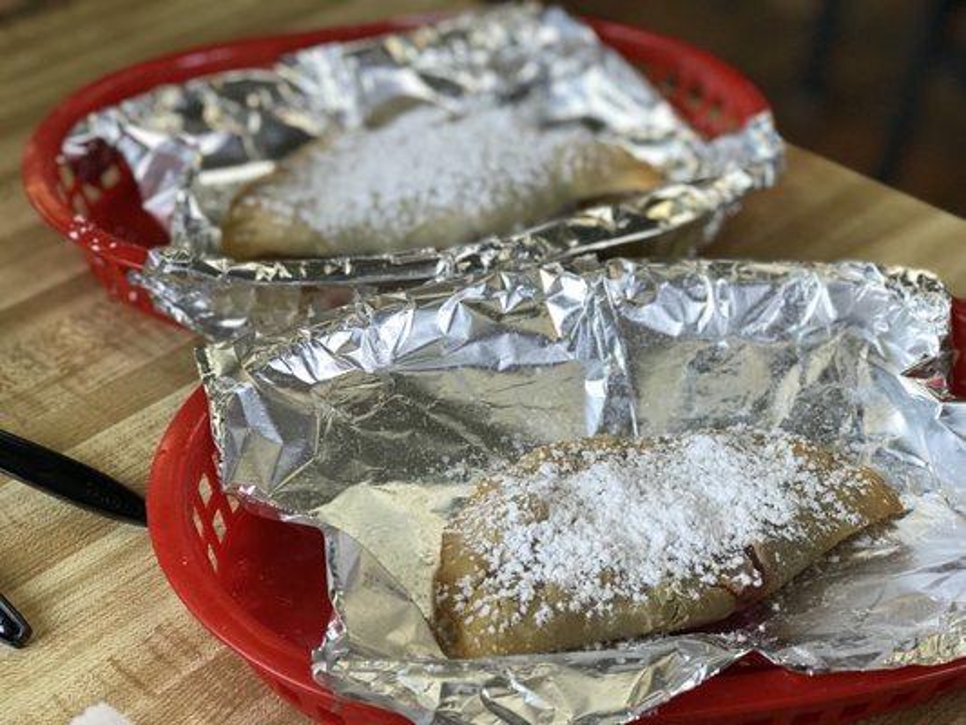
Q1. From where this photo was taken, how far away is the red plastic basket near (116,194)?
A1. 56.2 centimetres.

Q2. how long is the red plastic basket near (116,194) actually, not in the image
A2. I'd put the red plastic basket near (116,194) at 23.5 centimetres.

